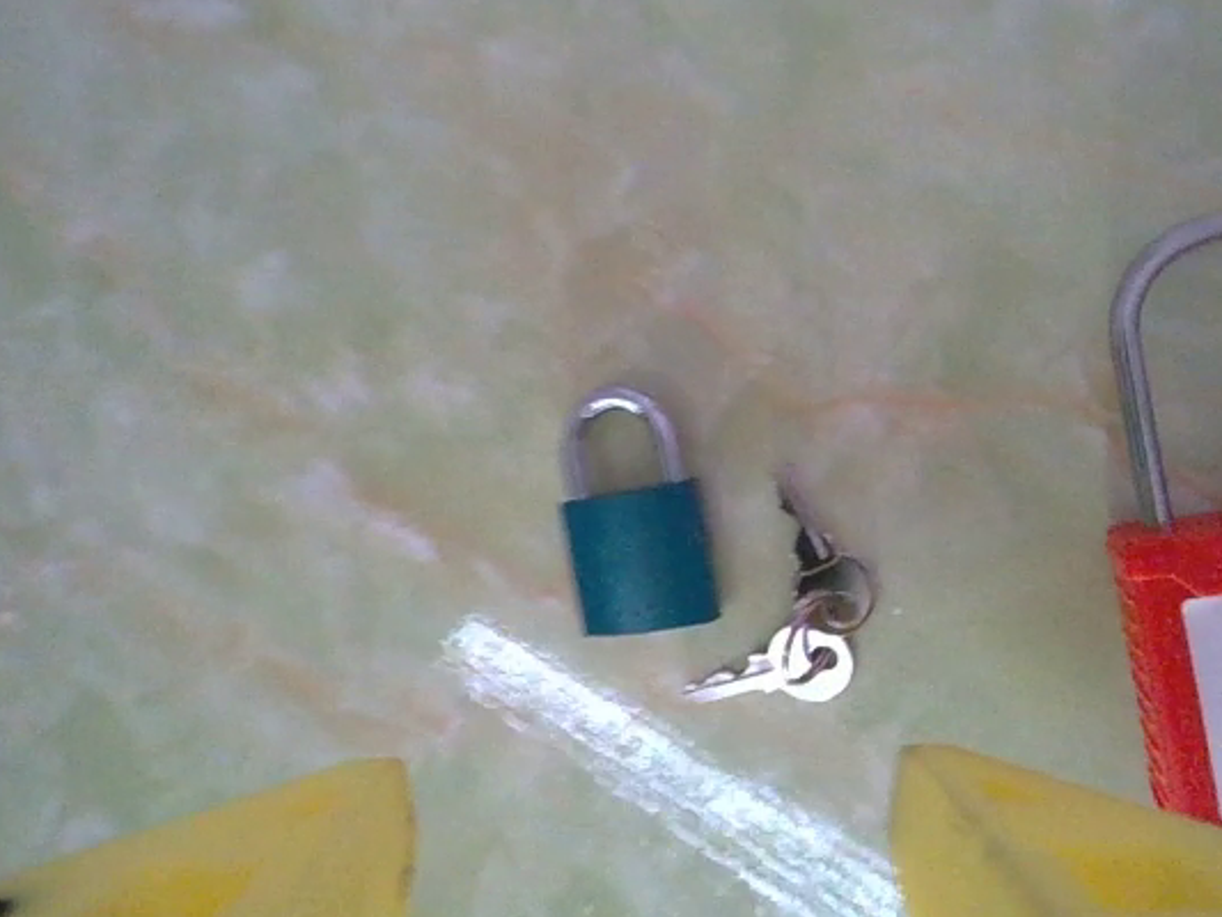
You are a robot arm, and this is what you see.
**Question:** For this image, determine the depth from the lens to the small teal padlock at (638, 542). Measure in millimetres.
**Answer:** 150 millimetres

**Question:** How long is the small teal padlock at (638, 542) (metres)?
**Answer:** 0.043 metres

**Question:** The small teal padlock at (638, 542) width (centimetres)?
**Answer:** 2.4 centimetres

